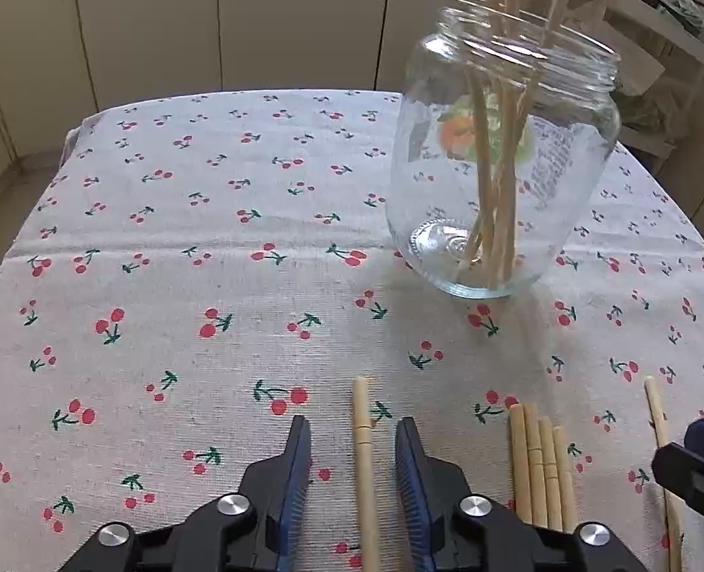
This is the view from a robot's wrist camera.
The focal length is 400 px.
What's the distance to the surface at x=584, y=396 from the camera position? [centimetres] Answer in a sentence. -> From where the picture was taken, the surface at x=584, y=396 is about 14.6 centimetres away.
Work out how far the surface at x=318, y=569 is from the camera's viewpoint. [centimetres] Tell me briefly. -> The surface at x=318, y=569 sits 9.7 centimetres from the camera.
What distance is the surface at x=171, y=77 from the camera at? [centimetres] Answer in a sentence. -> Looking through the camera, the surface at x=171, y=77 is about 83.5 centimetres away.
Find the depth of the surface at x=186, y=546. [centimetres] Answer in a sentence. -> Along the camera's viewing axis, the surface at x=186, y=546 is 5.6 centimetres out.
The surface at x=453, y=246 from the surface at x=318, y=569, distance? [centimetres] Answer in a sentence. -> The actual distance between the surface at x=453, y=246 and the surface at x=318, y=569 is close to 12.8 centimetres.
